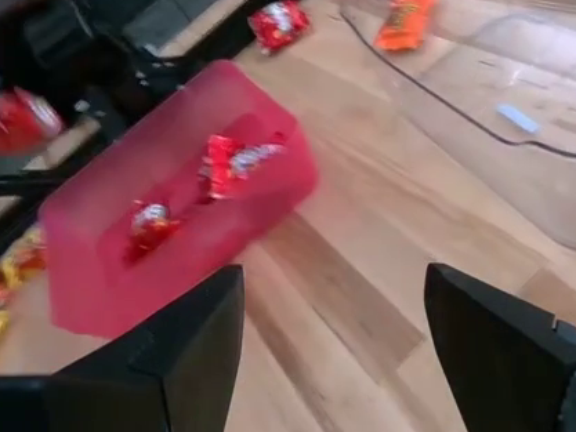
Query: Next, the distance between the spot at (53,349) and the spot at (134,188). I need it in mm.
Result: 184
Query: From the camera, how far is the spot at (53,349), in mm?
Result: 445
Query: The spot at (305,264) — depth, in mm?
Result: 362
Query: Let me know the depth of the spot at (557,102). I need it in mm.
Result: 334
